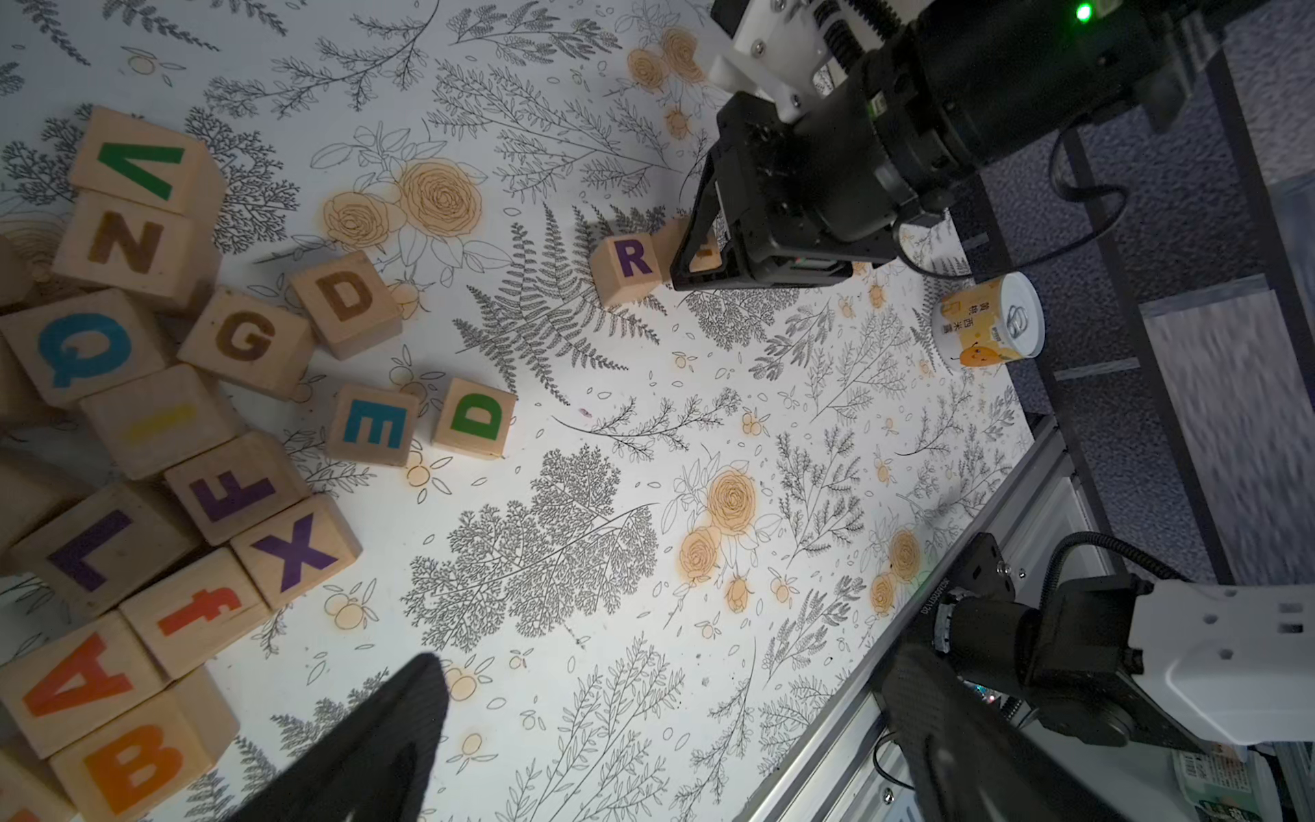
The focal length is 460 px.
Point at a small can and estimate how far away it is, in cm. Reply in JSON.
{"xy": [988, 320], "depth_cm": 40.7}
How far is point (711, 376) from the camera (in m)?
0.31
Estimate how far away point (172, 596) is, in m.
0.16
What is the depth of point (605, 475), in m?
0.27
